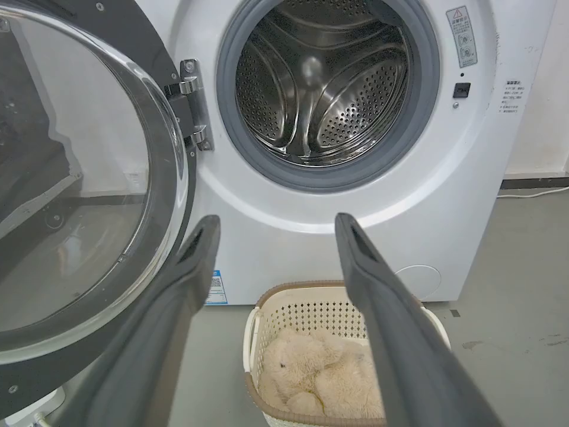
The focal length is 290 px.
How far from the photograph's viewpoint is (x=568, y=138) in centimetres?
96.9

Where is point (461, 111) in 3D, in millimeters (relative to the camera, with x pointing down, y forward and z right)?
(-160, 444, 278)

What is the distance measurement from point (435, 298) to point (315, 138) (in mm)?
521

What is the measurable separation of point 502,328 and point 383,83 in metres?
0.64

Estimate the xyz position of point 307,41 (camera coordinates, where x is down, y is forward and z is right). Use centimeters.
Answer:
(-41.9, 69.2, 5.5)

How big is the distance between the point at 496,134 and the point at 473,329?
42.4 cm

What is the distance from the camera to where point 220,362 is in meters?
0.60

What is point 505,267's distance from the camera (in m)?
0.76

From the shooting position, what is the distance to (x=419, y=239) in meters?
0.56

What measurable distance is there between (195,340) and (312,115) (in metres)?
0.64

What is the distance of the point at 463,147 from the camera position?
1.526ft

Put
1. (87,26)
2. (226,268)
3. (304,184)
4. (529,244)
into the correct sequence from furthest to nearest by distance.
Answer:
(529,244), (226,268), (304,184), (87,26)

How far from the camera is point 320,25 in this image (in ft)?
2.18

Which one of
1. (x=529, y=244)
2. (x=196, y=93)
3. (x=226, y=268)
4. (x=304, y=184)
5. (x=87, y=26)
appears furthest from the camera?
(x=529, y=244)

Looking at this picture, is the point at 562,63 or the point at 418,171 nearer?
the point at 418,171

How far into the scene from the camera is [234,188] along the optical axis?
53.5cm

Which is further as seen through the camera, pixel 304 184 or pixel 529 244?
pixel 529 244

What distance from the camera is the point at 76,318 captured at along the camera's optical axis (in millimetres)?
277

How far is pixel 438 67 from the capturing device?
0.41m

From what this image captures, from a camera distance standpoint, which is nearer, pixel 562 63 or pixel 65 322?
pixel 65 322

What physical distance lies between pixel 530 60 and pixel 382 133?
22.4 cm

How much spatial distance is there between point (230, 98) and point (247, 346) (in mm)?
378

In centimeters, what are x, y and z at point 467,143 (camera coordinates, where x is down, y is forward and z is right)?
(-11.3, 45.9, 29.5)
